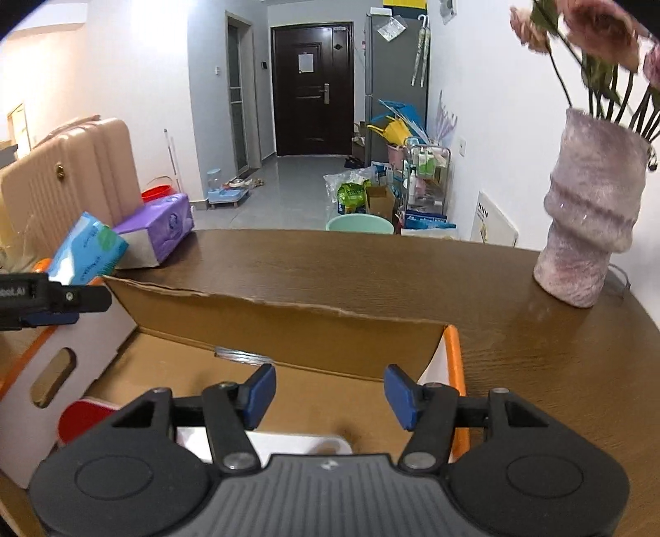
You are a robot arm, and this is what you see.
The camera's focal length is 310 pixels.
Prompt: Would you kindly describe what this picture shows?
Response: A black gripper with blue tips is over an open cardboard box on a brown wooden table, with a vase of flowers to the right and a hallway leading to a dark door behind.

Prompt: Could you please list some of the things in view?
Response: Open box, vase, flowers, suitcase, door, gripper

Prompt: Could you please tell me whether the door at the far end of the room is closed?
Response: Yes, the door at the far end is closed.

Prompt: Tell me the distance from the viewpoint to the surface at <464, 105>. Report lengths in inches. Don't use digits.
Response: fifty-one inches

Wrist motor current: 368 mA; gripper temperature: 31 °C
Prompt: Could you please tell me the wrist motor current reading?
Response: The wrist motor current is 368 mA.

